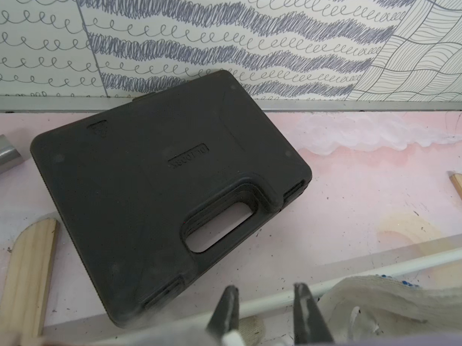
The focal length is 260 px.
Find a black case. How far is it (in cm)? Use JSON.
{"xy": [143, 169], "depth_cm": 24.6}
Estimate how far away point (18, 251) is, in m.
0.23
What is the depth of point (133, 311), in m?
0.19
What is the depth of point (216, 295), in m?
0.27
